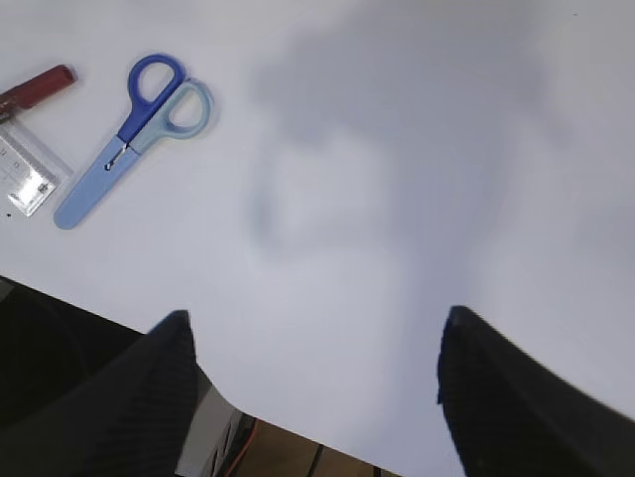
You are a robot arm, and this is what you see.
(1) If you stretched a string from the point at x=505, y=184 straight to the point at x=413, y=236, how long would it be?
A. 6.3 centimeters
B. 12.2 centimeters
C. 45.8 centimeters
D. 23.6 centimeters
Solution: A
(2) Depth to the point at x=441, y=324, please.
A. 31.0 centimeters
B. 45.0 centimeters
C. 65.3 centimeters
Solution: A
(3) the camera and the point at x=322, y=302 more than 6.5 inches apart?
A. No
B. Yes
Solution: B
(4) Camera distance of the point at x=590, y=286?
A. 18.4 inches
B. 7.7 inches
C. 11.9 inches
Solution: C
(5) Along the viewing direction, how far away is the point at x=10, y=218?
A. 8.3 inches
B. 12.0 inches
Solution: B
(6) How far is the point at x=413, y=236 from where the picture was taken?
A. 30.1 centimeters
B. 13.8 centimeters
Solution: A
